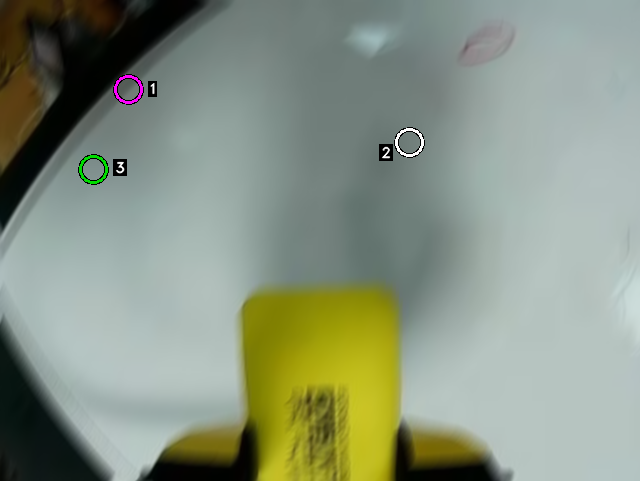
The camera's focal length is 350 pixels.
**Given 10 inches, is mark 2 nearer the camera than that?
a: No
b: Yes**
b

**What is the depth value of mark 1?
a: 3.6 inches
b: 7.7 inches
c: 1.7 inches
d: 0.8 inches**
b

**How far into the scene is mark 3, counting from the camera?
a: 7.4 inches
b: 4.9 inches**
a

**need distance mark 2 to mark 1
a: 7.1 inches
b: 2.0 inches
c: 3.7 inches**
a

